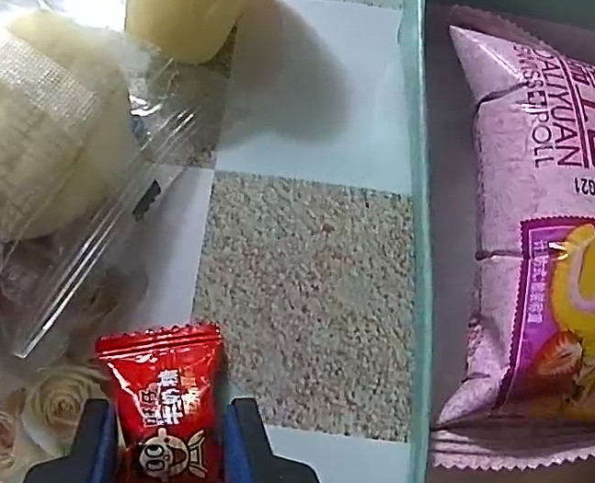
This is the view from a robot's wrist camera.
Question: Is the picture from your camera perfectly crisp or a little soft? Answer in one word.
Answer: Soft

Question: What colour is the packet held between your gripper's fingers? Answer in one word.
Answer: Red

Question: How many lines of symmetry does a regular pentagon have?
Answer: A regular pentagon has five lines of symmetry.

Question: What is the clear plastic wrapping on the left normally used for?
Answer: Keeping food fresh and clean

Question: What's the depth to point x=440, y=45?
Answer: From where the picture was taken, point x=440, y=45 is about 13.6 centimeters away.

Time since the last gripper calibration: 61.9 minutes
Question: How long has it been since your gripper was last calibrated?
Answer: 61.9 minutes

